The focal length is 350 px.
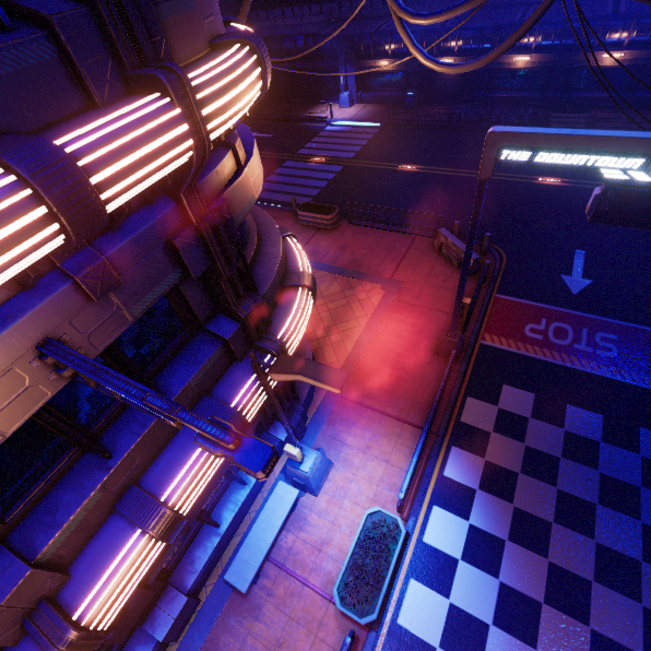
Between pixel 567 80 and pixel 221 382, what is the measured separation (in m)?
30.8

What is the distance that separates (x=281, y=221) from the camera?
19.8m

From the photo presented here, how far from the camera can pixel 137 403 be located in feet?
10.8

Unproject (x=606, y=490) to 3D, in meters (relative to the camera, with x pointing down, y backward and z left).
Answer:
(4.33, -9.02, -7.34)

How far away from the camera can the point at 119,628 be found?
245 inches

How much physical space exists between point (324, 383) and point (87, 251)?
3.40m

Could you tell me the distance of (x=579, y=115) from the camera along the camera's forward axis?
2174 centimetres

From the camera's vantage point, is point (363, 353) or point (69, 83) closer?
point (69, 83)

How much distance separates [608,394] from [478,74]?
84.4 ft

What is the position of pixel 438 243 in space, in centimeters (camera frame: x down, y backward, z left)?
(-372, -1592, -513)

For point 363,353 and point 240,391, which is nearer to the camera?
point 240,391

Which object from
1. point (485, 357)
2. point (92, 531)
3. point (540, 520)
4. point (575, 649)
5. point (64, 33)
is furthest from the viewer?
point (485, 357)

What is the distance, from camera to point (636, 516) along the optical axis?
857 cm

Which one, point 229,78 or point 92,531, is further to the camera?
point 92,531

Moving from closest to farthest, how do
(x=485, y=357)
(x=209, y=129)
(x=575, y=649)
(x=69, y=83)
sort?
1. (x=69, y=83)
2. (x=209, y=129)
3. (x=575, y=649)
4. (x=485, y=357)

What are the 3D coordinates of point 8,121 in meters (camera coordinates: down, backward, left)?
(-1.90, -3.31, 2.96)

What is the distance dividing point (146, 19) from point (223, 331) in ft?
14.9

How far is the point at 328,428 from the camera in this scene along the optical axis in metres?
11.1

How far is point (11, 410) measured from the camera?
3.94m

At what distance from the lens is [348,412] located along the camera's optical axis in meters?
11.3

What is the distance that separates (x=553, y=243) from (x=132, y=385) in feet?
58.3

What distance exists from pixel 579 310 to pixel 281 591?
531 inches

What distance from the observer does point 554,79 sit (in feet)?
79.5
